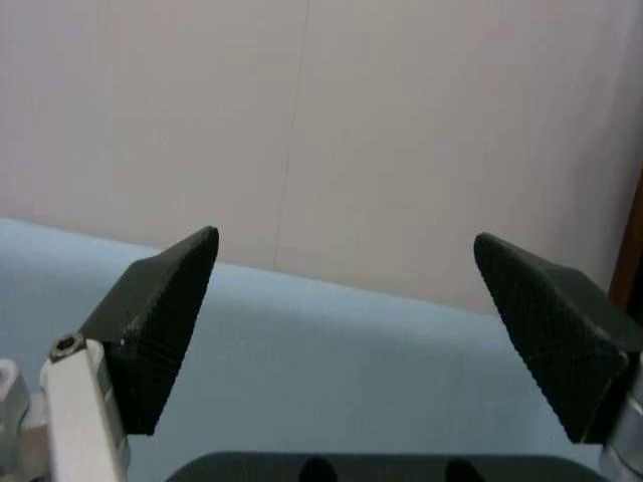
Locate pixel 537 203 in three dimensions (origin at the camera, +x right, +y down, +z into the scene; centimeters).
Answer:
(47.7, -6.7, 70.7)

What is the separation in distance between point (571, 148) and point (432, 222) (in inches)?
13.12

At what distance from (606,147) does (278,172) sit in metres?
0.72

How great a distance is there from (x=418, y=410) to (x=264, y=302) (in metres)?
0.33

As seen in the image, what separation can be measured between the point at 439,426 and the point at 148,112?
686 millimetres

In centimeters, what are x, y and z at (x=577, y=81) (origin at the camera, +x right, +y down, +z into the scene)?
(54.8, -25.8, 68.4)

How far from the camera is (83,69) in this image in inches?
21.35

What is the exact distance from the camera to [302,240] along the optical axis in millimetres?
652

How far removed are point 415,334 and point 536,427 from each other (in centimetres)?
29.0

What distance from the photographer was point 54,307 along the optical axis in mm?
550

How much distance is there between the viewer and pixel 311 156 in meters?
0.63

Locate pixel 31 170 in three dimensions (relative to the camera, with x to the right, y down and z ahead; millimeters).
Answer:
(-484, -93, 546)

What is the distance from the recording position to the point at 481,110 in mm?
662

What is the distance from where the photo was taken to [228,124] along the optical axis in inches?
23.45

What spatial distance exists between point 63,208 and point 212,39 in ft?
1.11

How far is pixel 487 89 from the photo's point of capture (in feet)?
2.16

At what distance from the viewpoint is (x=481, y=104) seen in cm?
66.1

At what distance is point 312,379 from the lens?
583 millimetres
